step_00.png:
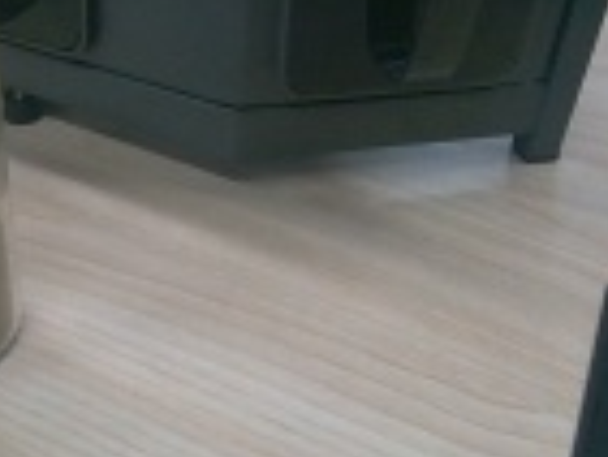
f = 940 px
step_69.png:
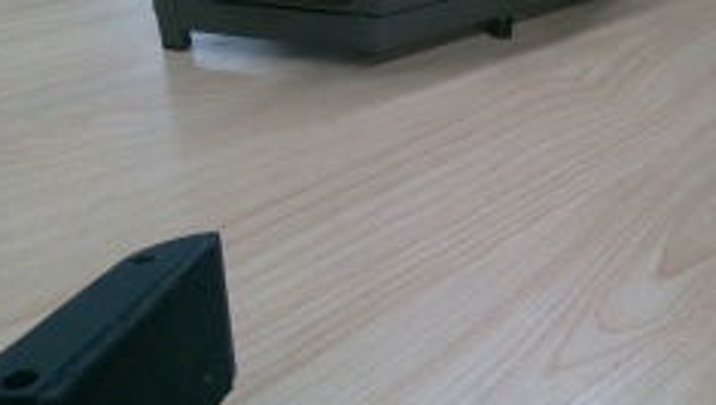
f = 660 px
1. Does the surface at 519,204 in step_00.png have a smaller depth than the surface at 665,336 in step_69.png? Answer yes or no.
No.
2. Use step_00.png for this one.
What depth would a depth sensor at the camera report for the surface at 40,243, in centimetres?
29.6
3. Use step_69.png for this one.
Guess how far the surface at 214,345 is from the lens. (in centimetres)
9.3
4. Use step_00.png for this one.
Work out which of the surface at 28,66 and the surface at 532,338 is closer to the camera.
surface at 532,338
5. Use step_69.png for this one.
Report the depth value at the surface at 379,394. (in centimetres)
20.5
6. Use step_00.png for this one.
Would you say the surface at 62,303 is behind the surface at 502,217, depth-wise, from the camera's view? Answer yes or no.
No.
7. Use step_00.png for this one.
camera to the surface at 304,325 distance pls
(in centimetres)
27.5
